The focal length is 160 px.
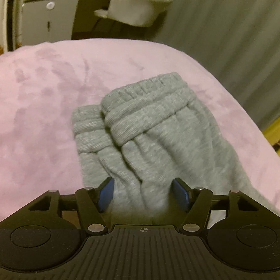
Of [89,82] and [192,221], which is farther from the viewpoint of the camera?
[89,82]

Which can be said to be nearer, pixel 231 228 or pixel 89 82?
pixel 231 228

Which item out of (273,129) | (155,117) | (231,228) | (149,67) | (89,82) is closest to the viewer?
(231,228)

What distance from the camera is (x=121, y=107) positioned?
148 mm

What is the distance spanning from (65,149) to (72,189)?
1.56 inches

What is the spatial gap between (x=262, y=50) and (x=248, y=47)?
0.10 metres

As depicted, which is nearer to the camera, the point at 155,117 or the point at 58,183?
the point at 58,183

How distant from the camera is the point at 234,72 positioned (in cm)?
89.4

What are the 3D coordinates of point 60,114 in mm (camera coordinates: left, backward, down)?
(88, -162, -29)

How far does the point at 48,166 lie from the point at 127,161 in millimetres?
72

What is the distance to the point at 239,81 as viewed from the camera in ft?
2.92

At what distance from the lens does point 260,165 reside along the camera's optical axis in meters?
0.24

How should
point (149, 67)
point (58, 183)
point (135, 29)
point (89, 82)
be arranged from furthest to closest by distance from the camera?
1. point (135, 29)
2. point (149, 67)
3. point (89, 82)
4. point (58, 183)

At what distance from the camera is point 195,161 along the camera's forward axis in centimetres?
15.3

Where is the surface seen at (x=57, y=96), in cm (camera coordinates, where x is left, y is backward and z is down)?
(10.1, -17.6, -5.4)

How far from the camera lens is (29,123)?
14.3 cm

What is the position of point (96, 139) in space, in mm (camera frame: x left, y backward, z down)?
(41, -149, -1)

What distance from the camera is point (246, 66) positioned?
0.81m

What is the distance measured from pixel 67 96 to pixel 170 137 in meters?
0.13

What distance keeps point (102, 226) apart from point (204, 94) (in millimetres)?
302

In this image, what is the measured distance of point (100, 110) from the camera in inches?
6.59

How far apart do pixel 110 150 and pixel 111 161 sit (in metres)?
0.01

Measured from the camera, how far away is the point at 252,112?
0.88 meters
